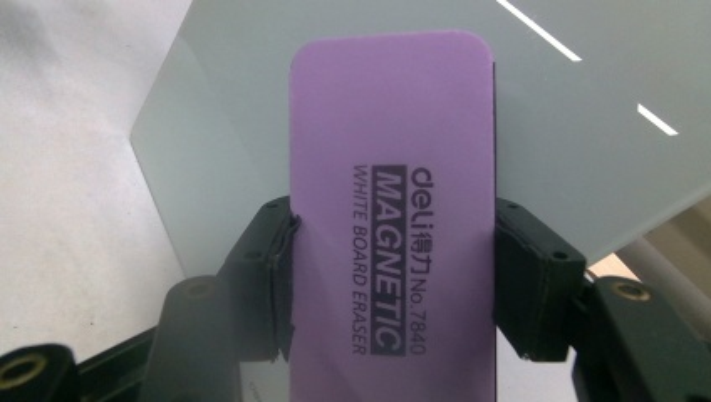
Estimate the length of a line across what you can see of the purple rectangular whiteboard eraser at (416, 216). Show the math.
Actual size ~ 4.6 cm
Opposite edges: (301, 216), (493, 216)
Apparent size = 493 - 301 = 192 px
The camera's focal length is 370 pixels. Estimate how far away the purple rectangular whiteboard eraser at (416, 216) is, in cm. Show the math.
Depth = focal length * actual size / apparent size = 370 * 4.6 / 192 = 8.9 cm
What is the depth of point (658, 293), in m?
0.07
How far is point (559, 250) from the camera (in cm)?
7.2
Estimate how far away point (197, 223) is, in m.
0.20
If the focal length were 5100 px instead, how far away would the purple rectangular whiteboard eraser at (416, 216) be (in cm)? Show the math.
Depth = focal length * actual size / apparent size = 5100 * 4.6 / 192 = 122.2 cm
